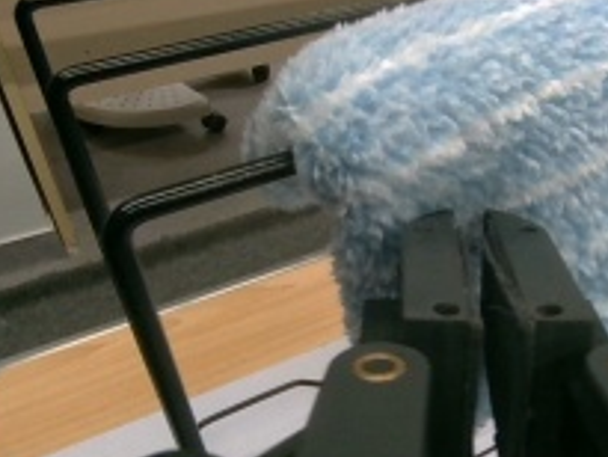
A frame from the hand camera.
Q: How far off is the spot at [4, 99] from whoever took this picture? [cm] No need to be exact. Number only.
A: 127
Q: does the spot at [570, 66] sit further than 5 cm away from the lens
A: Yes
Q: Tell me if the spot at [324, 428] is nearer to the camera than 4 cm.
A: No
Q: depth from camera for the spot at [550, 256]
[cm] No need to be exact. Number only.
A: 9
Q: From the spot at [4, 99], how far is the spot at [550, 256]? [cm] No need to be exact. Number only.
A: 134
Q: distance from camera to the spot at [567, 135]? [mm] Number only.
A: 100
